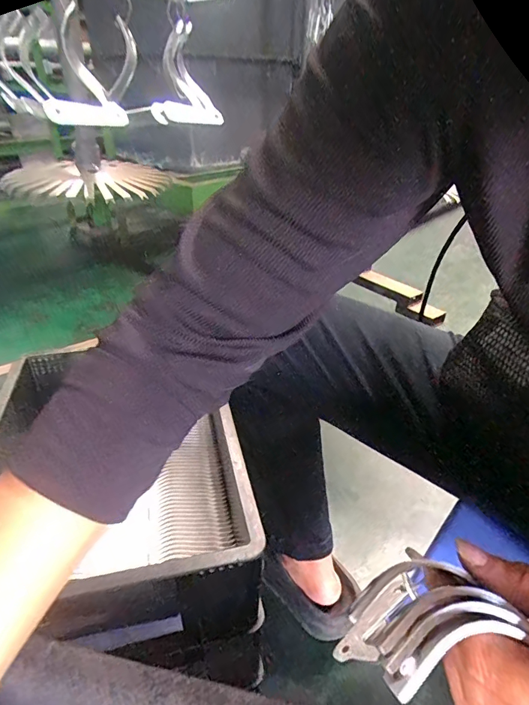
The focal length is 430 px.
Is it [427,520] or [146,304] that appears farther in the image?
[427,520]

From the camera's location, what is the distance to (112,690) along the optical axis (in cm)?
21.2

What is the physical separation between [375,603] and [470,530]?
0.178 metres

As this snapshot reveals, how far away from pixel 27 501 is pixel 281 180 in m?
0.200

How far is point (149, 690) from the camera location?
208 mm

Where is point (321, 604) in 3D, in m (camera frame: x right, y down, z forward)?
(0.076, 0.337, 0.568)

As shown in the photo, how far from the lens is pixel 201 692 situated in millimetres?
207

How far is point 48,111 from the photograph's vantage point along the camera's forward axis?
0.366 m

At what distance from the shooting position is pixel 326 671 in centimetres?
52.6

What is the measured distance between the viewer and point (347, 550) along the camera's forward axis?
0.698 m

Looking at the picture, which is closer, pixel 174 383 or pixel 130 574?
pixel 174 383

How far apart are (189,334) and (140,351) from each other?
27mm

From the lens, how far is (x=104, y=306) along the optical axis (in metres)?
1.372

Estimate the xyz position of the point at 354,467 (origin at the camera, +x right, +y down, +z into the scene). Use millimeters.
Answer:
(163, 207, 766)

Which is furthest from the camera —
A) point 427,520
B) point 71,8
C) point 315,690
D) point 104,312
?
point 104,312

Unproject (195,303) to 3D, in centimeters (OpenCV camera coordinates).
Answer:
(-3.7, -2.6, 22.4)

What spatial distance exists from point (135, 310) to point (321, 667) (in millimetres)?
534

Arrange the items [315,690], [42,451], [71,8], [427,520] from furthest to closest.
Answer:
[427,520] > [315,690] > [71,8] > [42,451]

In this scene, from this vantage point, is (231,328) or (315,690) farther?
(315,690)

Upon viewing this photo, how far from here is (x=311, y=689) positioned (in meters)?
0.515

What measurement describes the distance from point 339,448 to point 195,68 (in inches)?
23.94

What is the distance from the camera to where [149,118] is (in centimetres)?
47.3

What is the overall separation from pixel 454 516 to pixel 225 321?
38.0cm
